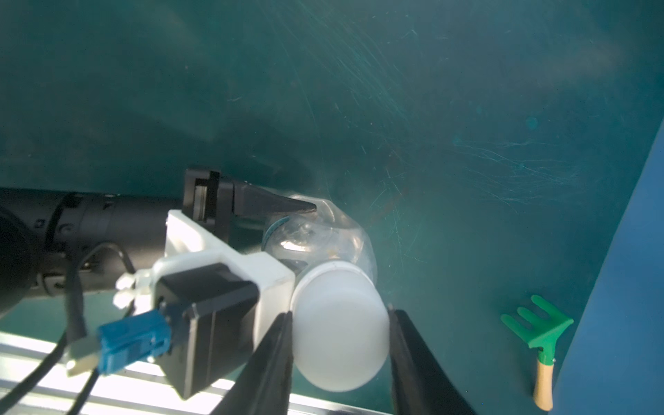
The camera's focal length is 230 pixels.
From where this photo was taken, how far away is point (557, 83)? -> Depth: 0.314 m.
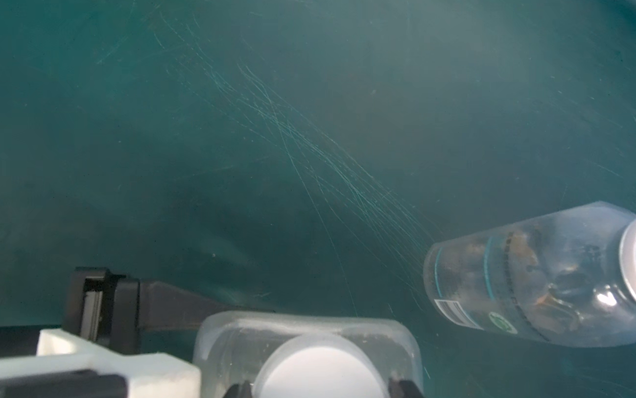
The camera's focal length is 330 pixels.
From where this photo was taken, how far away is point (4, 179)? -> Depth: 0.245 m.
